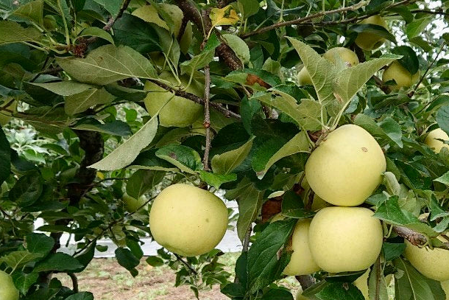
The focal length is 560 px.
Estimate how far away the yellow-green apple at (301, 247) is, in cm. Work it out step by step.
Opposite edges: (299, 220), (309, 275)
True size: about 9.2 cm
Size in pixels = sqrt((309 - 299)^2 + (275 - 220)^2) = 56 px
Distance from the camera = focal length * true size / size in pixels = 560 * 9.2 / 56 = 92.0 cm
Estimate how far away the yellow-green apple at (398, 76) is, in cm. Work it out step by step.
Opposite edges: (386, 68), (413, 84)
True size: about 10.1 cm
Size in pixels = sqrt((413 - 386)^2 + (84 - 68)^2) = 31 px
Distance from the camera = focal length * true size / size in pixels = 560 * 10.1 / 31 = 182.5 cm
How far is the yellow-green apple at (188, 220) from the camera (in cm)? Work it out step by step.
Opposite edges: (149, 220), (228, 220)
True size: about 12.8 cm
Size in pixels = 228 - 149 = 79 px
Distance from the camera = focal length * true size / size in pixels = 560 * 12.8 / 79 = 90.7 cm
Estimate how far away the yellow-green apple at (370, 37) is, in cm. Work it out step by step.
Opposite edges: (371, 16), (371, 51)
True size: about 9.7 cm
Size in pixels = 51 - 16 = 35 px
Distance from the camera = focal length * true size / size in pixels = 560 * 9.7 / 35 = 155.2 cm
